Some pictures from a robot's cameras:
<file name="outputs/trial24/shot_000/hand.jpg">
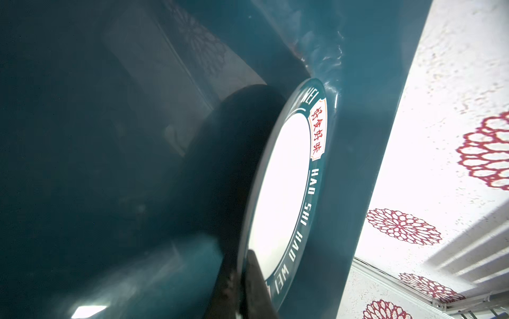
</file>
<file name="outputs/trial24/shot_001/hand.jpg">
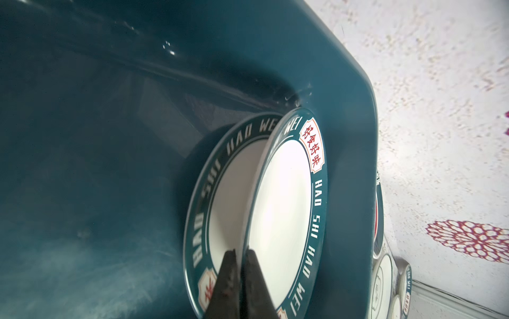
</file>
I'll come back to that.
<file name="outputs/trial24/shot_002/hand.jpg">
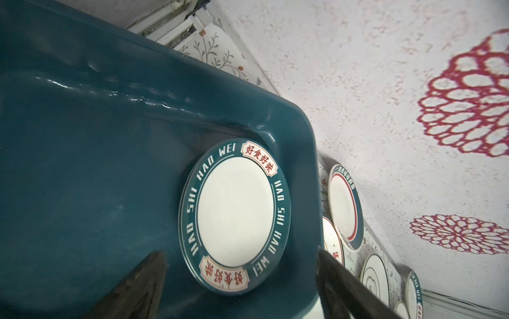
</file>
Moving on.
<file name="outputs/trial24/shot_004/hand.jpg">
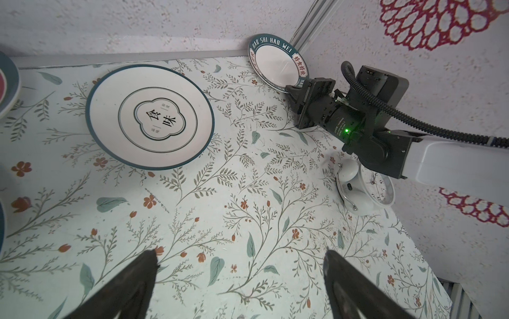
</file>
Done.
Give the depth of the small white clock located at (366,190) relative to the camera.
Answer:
Somewhere near 35.1 cm.
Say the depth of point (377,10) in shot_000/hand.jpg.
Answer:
10.8 cm from the camera.
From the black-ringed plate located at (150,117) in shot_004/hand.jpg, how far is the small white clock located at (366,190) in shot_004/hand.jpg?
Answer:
Approximately 42.0 cm.
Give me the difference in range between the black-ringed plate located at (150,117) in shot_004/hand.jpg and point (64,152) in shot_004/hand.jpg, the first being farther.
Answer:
Something like 5.7 cm.
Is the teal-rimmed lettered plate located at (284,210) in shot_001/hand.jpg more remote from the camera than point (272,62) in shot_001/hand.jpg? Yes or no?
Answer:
yes
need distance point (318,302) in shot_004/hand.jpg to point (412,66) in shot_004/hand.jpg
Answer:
It comes to 49.9 cm.
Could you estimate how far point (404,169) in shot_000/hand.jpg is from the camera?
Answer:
Roughly 38.5 cm from the viewpoint.
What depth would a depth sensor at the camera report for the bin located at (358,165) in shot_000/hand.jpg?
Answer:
The bin located at (358,165) in shot_000/hand.jpg sits about 21.7 cm away.
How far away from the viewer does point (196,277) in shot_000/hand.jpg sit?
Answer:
It's 10.9 cm away.
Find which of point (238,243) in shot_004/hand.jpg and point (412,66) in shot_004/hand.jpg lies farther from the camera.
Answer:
Point (412,66) in shot_004/hand.jpg is more distant.
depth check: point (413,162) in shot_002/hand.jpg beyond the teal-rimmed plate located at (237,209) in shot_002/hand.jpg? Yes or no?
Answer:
yes
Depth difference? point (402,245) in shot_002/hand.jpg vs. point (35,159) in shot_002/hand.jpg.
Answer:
Something like 43.5 cm.
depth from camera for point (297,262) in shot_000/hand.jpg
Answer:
It's about 20.2 cm away.
